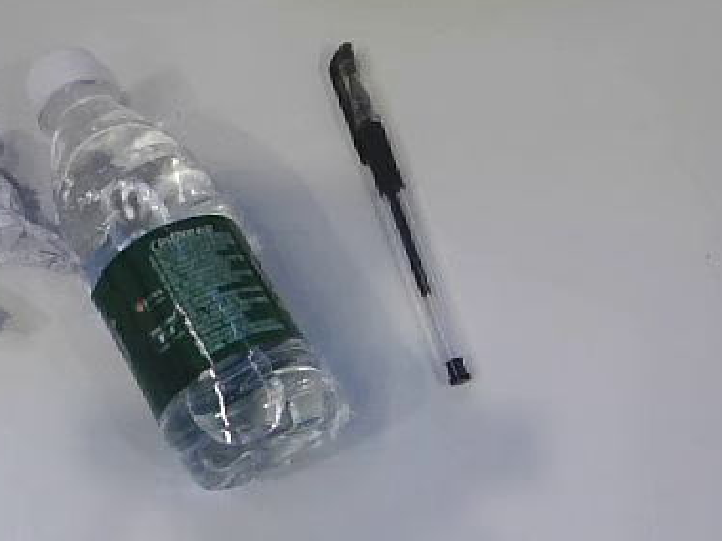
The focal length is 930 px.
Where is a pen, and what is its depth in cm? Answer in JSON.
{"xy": [361, 119], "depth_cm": 37.8}
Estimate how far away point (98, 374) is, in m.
0.371
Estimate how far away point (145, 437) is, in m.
0.363
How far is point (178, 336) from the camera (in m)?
0.310
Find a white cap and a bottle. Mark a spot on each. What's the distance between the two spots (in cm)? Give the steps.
White cap: pixel (61, 67), depth ~ 35.5 cm
Bottle: pixel (242, 397), depth ~ 30.5 cm
Offset across the image ~ 14.4 cm
Depth offset = 35.5 - 30.5 = 5.0 cm
Distance = sqrt(offset across the image**2 + depth offset**2) = sqrt(14.4**2 + 5.0**2) = 15.2 cm
